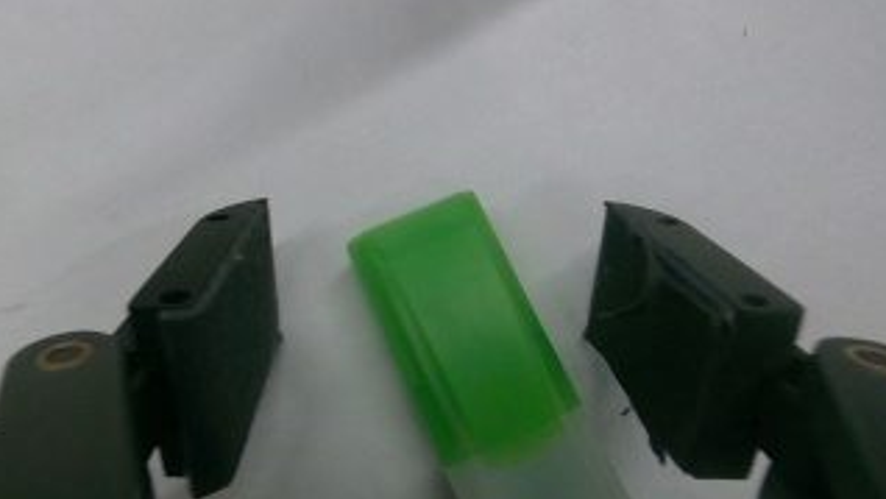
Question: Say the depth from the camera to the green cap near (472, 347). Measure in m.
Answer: Looks like 0.093 metres.

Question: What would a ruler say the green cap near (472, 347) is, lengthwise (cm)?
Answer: That's around 4.1 centimetres.

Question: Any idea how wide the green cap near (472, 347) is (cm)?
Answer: I'd estimate 2.2 centimetres.

